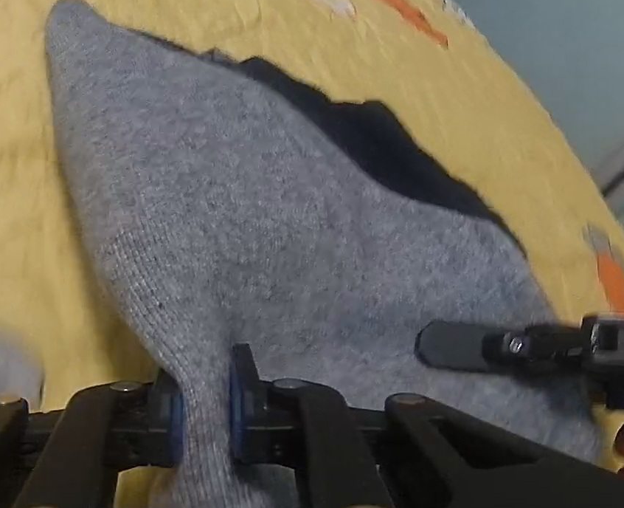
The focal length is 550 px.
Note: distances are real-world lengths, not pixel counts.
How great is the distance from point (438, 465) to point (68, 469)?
5.3cm

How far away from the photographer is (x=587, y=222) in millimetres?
549

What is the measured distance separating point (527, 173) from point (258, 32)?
0.301m

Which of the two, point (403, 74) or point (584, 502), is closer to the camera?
point (584, 502)

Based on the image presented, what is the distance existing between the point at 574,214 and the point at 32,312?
529mm

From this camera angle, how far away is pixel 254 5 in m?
0.414

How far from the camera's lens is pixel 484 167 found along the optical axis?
470 mm

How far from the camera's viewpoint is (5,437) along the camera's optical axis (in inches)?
2.94

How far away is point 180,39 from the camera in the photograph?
334 millimetres

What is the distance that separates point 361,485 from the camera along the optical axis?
0.228ft

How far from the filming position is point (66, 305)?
18.4 centimetres

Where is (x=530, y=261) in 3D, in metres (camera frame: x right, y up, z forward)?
(0.175, -0.008, 0.414)

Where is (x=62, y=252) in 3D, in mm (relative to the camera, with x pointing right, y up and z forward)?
(-94, 0, 195)

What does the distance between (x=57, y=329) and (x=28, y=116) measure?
10.9 cm

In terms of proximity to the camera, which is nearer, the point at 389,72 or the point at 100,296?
the point at 100,296

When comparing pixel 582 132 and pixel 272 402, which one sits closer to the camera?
pixel 272 402

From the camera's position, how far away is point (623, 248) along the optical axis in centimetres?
58.1

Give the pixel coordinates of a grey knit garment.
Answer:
[248, 208]
